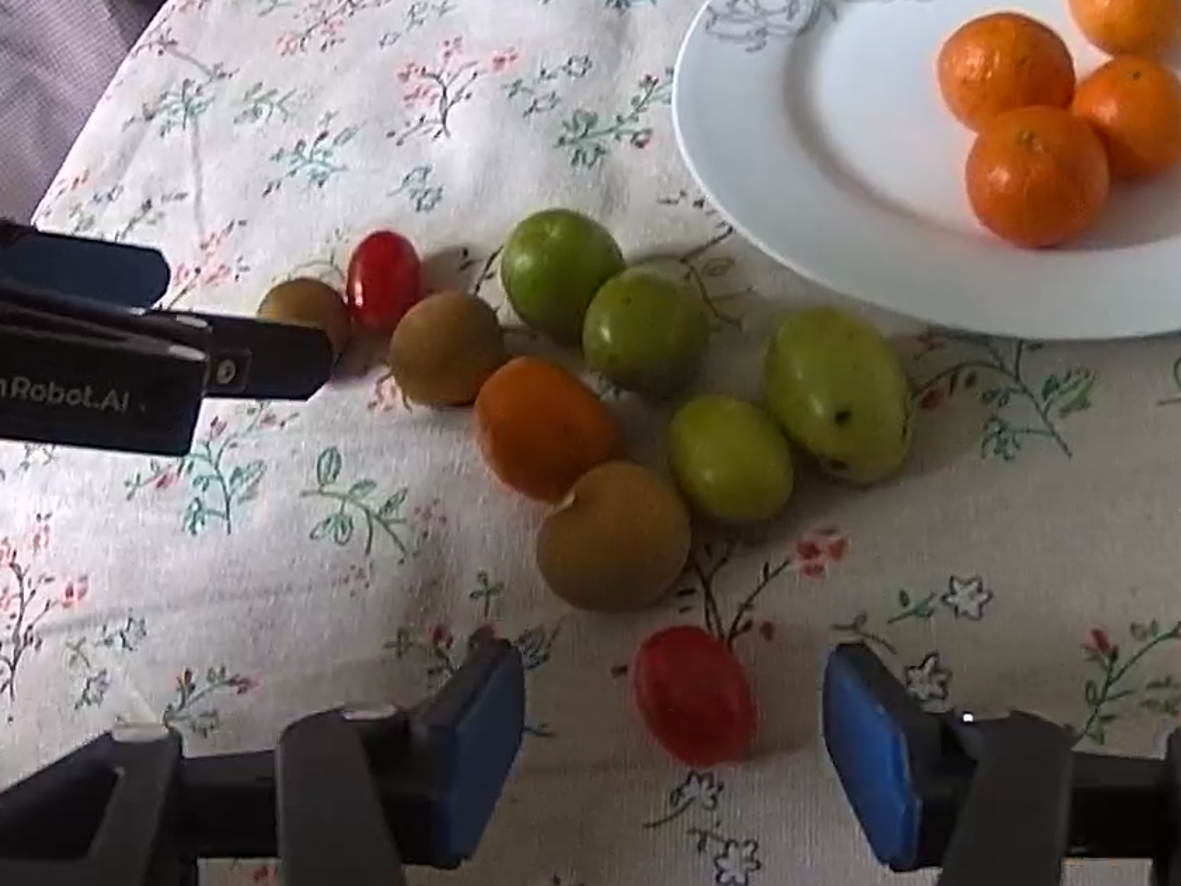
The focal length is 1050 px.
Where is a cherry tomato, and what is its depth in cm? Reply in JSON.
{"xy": [693, 694], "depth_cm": 17.8}
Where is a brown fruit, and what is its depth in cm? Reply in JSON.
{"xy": [615, 543], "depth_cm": 19.5}
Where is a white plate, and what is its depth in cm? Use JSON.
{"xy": [818, 132], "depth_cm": 26.7}
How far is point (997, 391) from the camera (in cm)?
21.4
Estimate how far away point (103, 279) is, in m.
0.250
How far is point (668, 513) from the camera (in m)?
0.199
